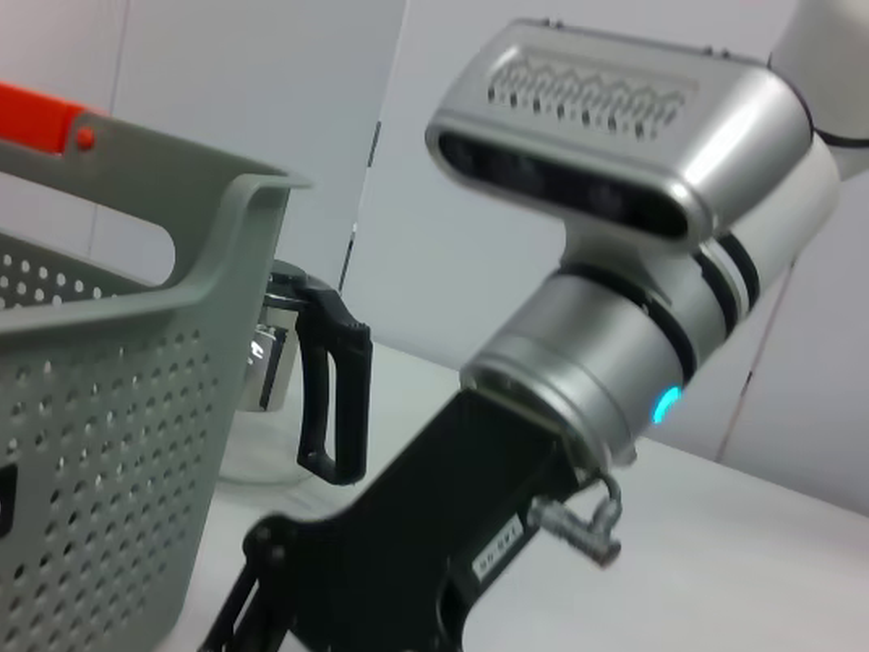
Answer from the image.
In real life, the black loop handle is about 10.9 centimeters long.
